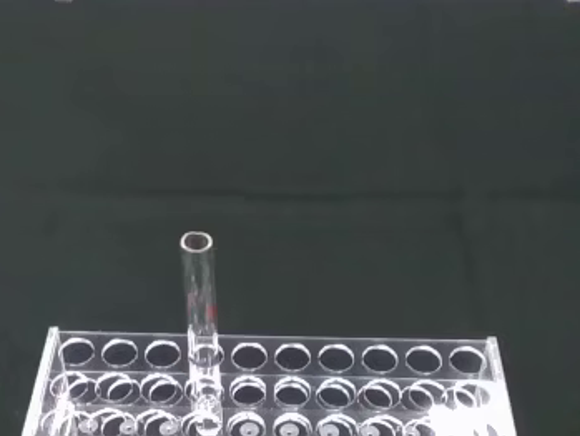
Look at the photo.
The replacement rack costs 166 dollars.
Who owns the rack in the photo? I can't tell from the photo who owns the rack.
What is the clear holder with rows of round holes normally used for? It is normally used to hold tubes upright.
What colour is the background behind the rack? Dark greenish grey
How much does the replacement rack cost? The replacement rack costs 166 dollars.
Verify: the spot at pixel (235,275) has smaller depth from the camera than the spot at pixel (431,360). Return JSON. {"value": false}
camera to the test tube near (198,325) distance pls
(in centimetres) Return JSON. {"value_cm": 53.3}
